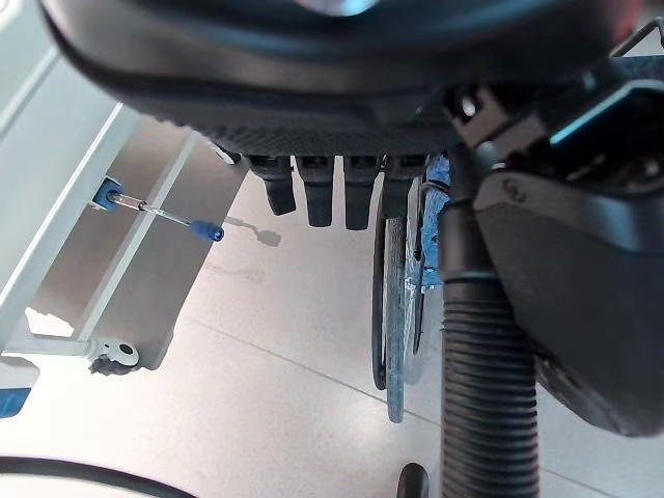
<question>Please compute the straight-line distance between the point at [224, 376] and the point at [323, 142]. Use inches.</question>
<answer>33 in</answer>
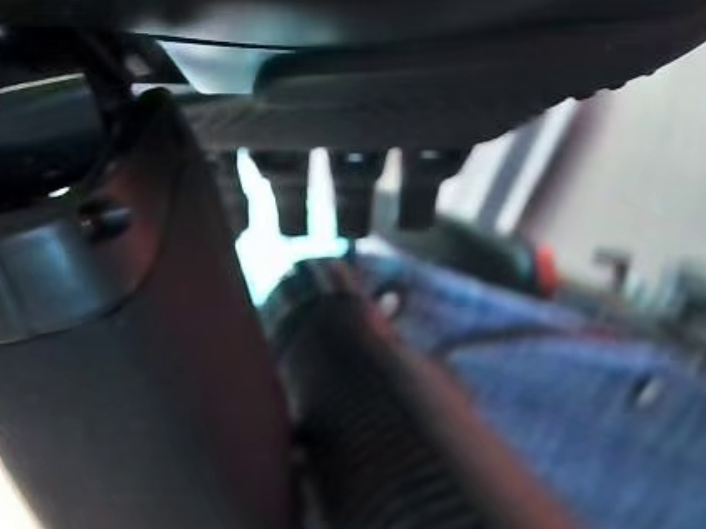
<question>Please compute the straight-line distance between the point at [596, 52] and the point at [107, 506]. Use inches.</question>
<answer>3 in</answer>
